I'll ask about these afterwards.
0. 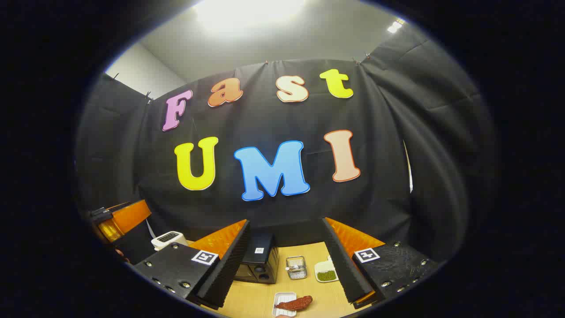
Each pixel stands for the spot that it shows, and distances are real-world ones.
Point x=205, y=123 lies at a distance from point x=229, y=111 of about 6.3 inches.
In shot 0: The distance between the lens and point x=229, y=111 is 27.7 inches.
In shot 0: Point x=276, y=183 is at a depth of 26.9 inches.
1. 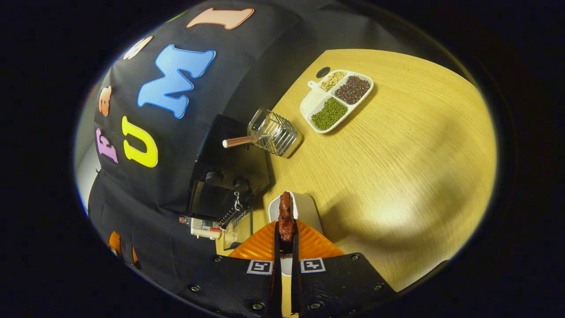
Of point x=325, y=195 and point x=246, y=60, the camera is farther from point x=246, y=60.
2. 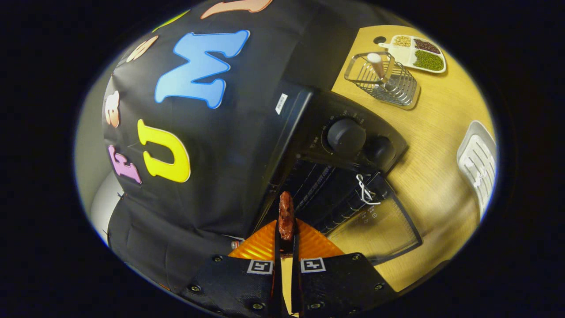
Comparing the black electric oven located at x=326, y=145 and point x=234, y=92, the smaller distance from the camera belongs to the black electric oven located at x=326, y=145.
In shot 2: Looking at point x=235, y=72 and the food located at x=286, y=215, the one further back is point x=235, y=72.
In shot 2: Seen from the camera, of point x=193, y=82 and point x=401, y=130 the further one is point x=193, y=82.
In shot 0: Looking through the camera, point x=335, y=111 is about 28.6 inches away.
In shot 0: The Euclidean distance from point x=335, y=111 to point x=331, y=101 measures 3.1 inches.
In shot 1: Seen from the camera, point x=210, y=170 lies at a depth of 10.2 inches.
